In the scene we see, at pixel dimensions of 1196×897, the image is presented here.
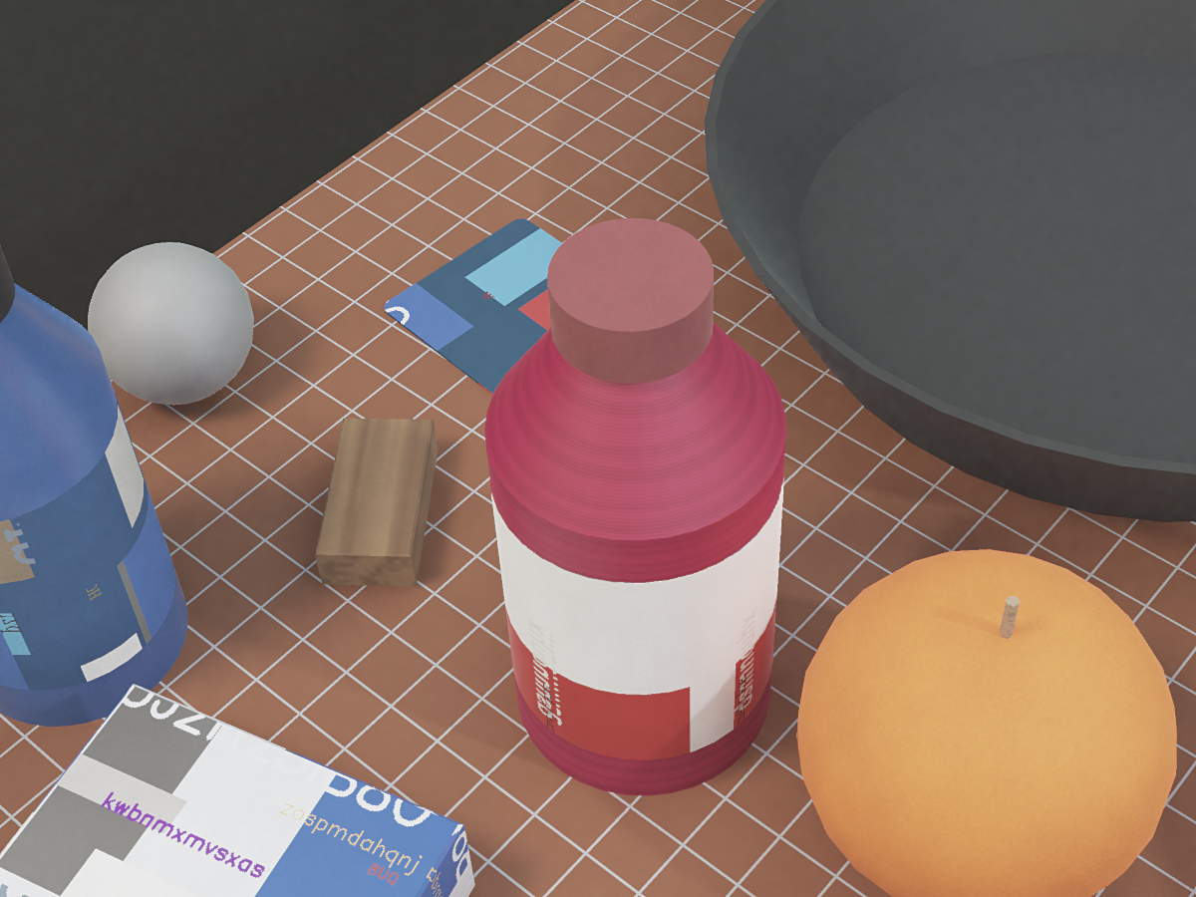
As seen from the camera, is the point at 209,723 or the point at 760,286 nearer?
the point at 209,723

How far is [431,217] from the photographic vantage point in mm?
536

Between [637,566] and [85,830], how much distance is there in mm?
129

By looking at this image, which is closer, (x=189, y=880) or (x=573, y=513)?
(x=573, y=513)

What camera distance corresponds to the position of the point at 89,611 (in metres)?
0.396

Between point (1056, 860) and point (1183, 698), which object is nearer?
point (1056, 860)

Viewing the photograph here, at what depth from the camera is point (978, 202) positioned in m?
0.525

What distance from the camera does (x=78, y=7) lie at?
71.8cm

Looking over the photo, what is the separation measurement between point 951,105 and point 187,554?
0.885 ft

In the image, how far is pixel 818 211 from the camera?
0.525 meters

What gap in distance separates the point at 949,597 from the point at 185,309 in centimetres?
21.3

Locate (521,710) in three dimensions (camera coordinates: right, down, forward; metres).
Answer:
(-0.017, 0.060, 0.412)

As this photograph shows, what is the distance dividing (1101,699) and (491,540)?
16.8 cm

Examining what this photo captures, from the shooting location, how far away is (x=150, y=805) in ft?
1.228

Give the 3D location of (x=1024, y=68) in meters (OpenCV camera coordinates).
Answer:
(0.134, -0.119, 0.567)

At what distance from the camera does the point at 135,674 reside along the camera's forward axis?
1.374ft

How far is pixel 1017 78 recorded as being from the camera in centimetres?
56.4
